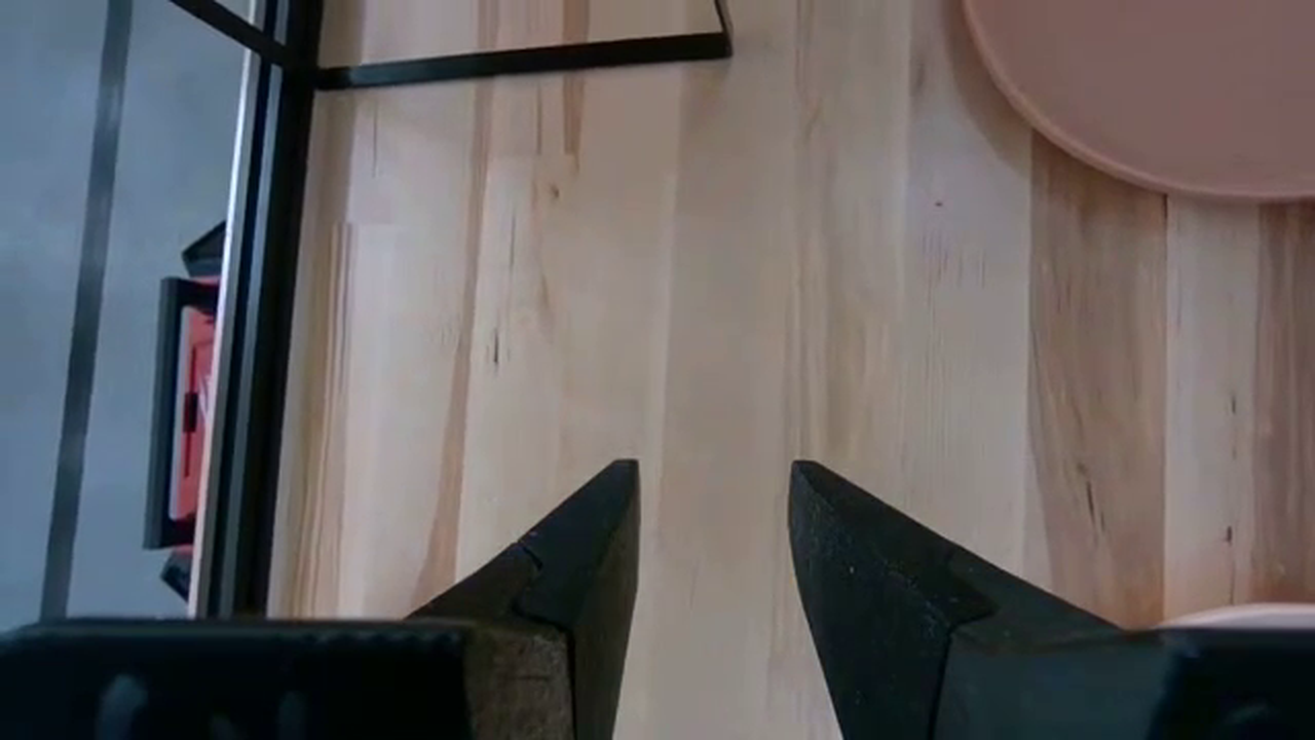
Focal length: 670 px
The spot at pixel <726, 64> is 0 millimetres above the tabletop.
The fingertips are 153 millimetres off the tabletop.
